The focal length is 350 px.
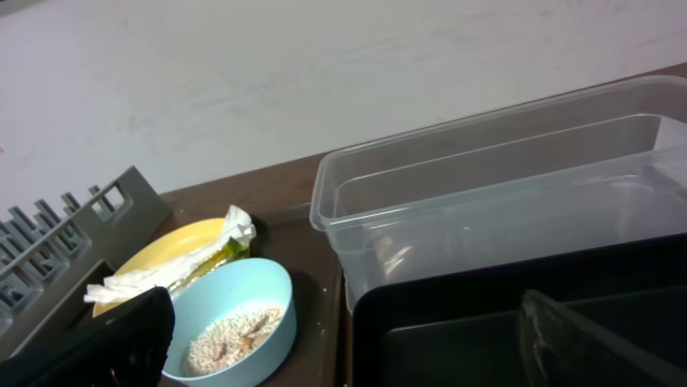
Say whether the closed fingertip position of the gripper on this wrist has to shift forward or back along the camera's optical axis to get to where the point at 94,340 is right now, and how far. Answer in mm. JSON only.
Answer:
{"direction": "back", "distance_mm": 26}

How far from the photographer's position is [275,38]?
1.773ft

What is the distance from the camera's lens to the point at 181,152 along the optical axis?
0.640 m

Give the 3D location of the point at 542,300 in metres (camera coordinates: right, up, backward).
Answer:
(0.050, -0.027, -0.085)

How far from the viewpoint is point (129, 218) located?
0.513 m

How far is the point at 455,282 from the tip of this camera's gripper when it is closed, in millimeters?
184

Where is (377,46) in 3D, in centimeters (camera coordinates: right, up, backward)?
(5.7, 22.6, -54.1)

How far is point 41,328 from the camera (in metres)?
0.365

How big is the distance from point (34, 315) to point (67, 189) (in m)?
0.413

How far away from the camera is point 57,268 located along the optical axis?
40.0 centimetres

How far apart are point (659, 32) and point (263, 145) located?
643 mm

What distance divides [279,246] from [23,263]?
27.0 cm

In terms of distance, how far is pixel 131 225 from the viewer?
514 millimetres

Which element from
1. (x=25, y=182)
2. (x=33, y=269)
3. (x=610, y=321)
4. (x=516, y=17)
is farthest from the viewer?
(x=25, y=182)

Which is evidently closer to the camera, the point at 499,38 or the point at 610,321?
the point at 610,321

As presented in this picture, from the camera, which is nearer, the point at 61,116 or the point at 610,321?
the point at 610,321

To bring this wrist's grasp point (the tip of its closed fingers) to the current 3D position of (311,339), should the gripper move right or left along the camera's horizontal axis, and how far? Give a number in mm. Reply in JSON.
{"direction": "left", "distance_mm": 24}

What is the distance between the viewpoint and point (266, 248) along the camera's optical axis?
0.425m

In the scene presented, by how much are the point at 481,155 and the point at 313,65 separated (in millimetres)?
331

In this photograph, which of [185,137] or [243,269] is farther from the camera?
[185,137]

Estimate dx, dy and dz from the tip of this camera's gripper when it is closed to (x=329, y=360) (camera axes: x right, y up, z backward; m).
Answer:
(-0.009, -0.096, -0.175)

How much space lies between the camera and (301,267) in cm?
37.6

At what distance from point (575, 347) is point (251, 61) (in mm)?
576

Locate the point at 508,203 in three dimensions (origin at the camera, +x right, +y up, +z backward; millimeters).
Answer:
(119, -8, -247)

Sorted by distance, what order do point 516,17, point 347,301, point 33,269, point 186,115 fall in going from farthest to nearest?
point 186,115, point 516,17, point 33,269, point 347,301

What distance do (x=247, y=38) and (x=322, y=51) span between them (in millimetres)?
119

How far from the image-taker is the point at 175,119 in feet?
2.001
